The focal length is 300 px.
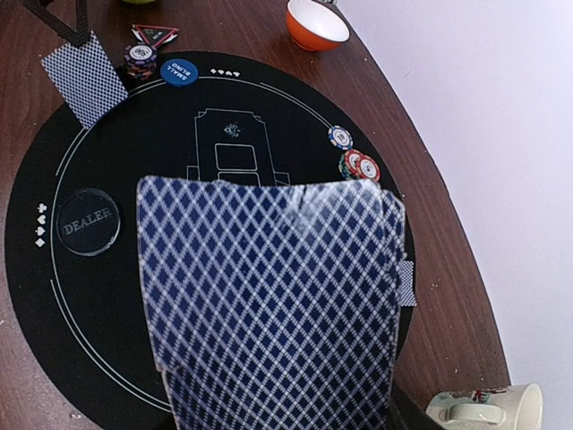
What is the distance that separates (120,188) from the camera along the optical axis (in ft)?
0.843

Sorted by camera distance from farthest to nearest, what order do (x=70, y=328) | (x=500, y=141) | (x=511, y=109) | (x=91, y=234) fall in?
(x=500, y=141) → (x=511, y=109) → (x=91, y=234) → (x=70, y=328)

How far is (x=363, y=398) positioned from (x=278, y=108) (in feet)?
1.215

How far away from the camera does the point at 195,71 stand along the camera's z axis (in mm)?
344

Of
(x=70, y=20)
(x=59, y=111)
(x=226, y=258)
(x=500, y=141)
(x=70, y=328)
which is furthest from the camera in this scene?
(x=500, y=141)

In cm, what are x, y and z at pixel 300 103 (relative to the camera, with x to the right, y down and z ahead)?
(1.4, -15.3, 40.7)

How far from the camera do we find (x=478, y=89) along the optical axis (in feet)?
1.389

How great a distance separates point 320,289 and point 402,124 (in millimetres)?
524

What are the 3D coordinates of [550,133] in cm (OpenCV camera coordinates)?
(39.8, -12.2, 33.7)

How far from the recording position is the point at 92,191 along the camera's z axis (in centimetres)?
24.0

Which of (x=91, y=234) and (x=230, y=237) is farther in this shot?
(x=91, y=234)

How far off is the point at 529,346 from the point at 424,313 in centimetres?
27.2

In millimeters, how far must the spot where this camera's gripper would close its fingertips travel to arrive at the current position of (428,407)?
352

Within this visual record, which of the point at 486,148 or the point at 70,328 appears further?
the point at 486,148

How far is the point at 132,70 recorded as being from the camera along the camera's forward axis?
29.0 centimetres

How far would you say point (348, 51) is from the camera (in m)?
0.539

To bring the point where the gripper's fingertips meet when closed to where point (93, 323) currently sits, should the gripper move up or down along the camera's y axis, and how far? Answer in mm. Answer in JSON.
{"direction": "down", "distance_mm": 38}

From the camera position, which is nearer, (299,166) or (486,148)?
(299,166)

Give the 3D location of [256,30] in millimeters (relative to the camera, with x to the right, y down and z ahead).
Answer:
(-56, -301, 439)

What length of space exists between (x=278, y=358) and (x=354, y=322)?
0.019m

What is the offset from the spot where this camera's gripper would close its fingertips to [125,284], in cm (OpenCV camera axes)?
(-14.3, 0.7, 13.9)

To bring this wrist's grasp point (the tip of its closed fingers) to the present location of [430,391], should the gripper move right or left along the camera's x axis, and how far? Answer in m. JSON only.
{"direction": "right", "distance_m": 0.186}

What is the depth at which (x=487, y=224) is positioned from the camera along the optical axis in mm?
458

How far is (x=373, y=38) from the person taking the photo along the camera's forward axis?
1.887 ft

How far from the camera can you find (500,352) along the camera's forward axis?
1.408ft

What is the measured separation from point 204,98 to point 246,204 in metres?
0.321

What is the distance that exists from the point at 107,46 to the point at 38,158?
0.182 metres
